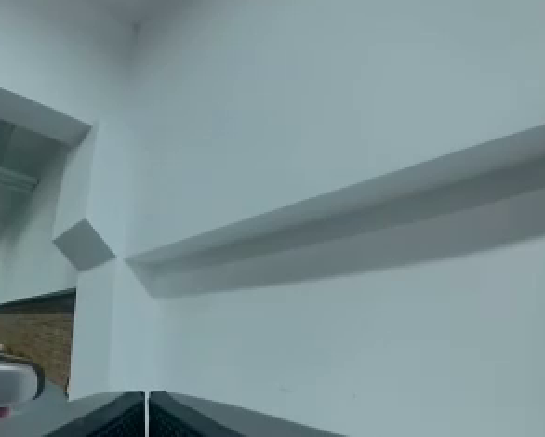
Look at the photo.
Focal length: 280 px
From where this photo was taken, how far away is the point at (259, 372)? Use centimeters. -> 73.9 centimeters
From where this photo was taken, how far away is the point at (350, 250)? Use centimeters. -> 72.5 centimeters
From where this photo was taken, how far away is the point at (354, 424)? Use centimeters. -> 58.7 centimeters
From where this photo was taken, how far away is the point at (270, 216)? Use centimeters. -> 71.7 centimeters
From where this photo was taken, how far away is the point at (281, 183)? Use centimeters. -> 70.3 centimeters
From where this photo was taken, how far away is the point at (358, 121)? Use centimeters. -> 64.6 centimeters
